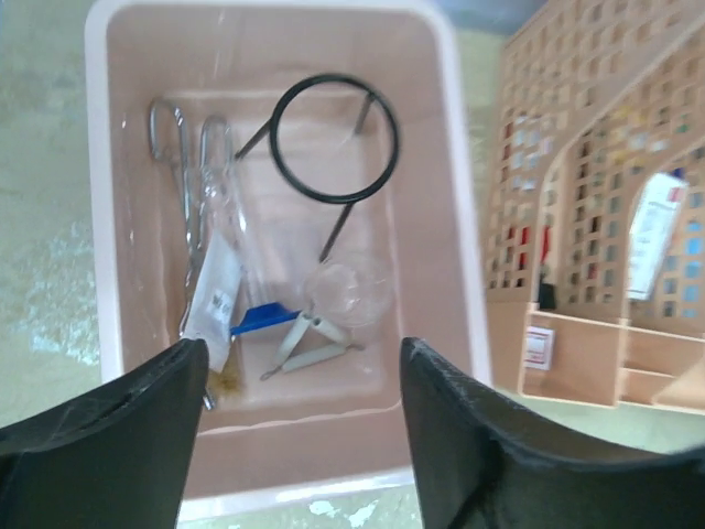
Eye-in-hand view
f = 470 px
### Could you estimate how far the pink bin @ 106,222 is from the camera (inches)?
Approx. 9.4 inches.

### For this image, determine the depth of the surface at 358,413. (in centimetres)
Approx. 36.6 centimetres.

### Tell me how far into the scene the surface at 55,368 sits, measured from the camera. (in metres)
Approx. 0.354 metres.

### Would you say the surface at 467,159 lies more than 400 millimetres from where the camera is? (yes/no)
No.

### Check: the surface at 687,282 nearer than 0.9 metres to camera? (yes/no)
Yes.

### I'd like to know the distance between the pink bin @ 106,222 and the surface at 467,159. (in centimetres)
Approx. 20.6 centimetres.

